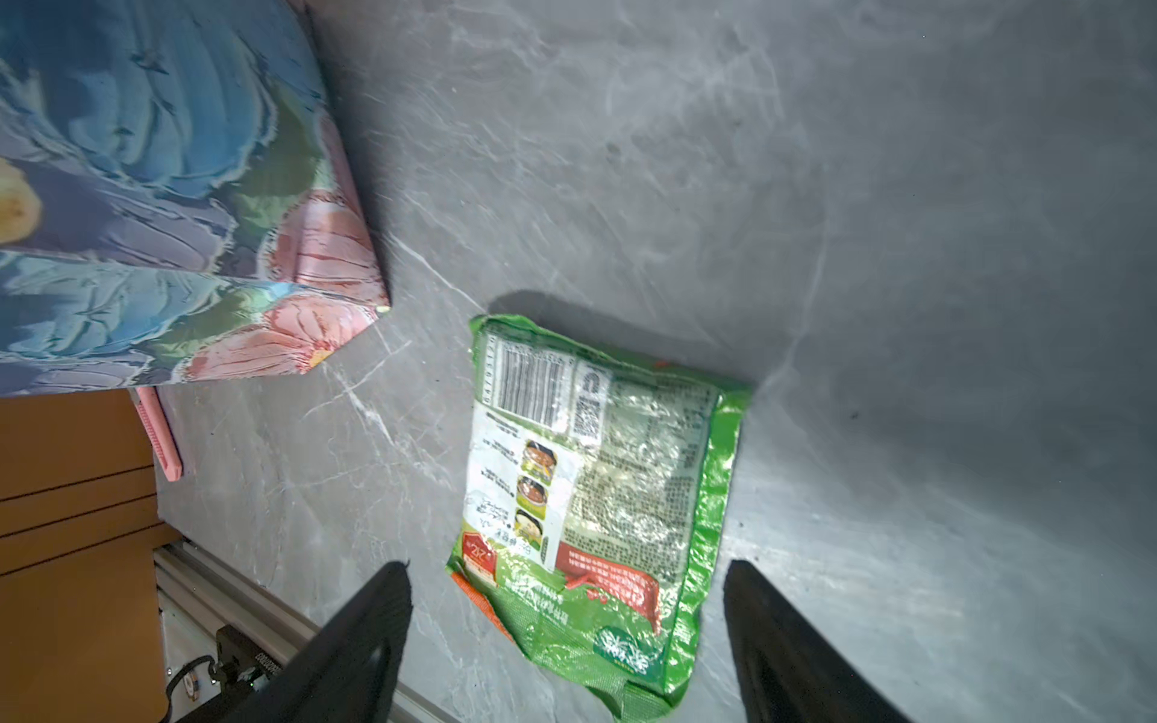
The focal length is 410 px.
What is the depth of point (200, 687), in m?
0.45
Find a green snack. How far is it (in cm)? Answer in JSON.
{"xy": [604, 438], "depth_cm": 15.7}
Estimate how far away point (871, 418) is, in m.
0.12
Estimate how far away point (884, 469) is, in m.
0.12
